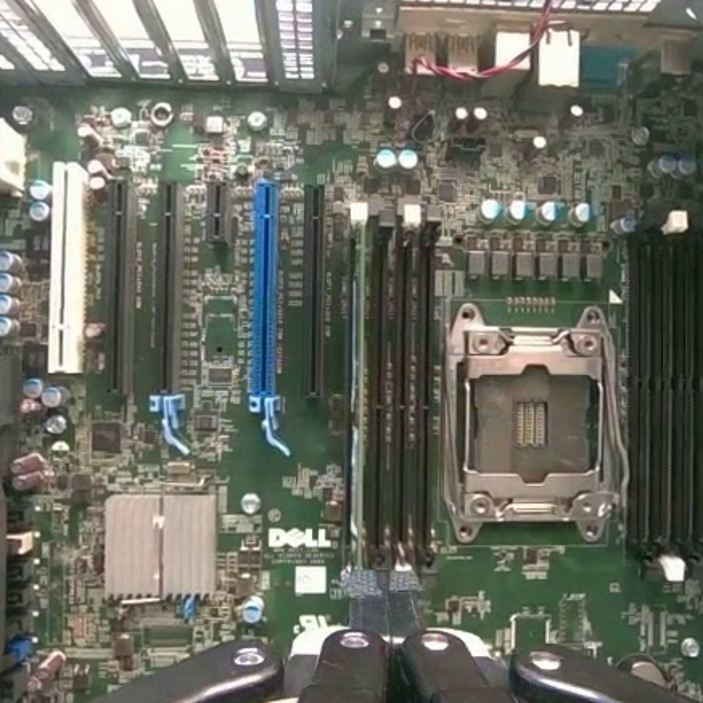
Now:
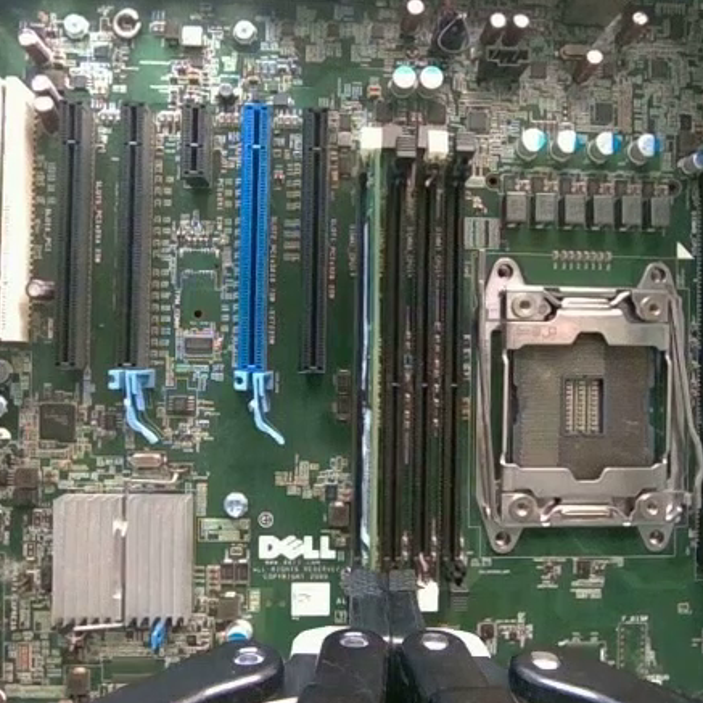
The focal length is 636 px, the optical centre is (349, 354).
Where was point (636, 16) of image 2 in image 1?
[573, 109]
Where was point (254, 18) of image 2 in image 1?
[265, 109]
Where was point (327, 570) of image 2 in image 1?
[324, 556]
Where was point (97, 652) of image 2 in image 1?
[138, 621]
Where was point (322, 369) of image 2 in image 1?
[320, 394]
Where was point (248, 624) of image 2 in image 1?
[260, 600]
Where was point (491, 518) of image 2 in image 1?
[456, 514]
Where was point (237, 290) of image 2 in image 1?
[251, 330]
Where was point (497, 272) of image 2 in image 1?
[462, 315]
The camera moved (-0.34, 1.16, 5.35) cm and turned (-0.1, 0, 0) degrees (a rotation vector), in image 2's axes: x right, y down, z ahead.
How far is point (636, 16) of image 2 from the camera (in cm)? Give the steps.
In image 1: (573, 109)
Lens distortion: small
With the camera's turn undone = (573, 109) rotated by (0.1, 0, 0) degrees = (573, 108)
Parallax in y = 108 - 16 = 92 px
Pixels from centre = 108 - 354 = -246 px
Depth = (focal length * move down - pixels from centre * move ahead) / parallax = (636 * 1.16 - (-246) * 5.35) / 92 = (737.76 - (-1316.1)) / 92 = 2053.86 / 92 = 22.3 cm
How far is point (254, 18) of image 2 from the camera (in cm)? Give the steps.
In image 1: (265, 109)
Lens distortion: small
With the camera's turn undone = (265, 109) rotated by (0.1, 0, 0) degrees = (265, 108)
Parallax in y = 108 - 18 = 90 px
Pixels from centre = 108 - 354 = -246 px
Depth = (focal length * move down - pixels from centre * move ahead) / parallax = (636 * 1.16 - (-246) * 5.35) / 90 = (737.76 - (-1316.1)) / 90 = 2053.86 / 90 = 22.8 cm
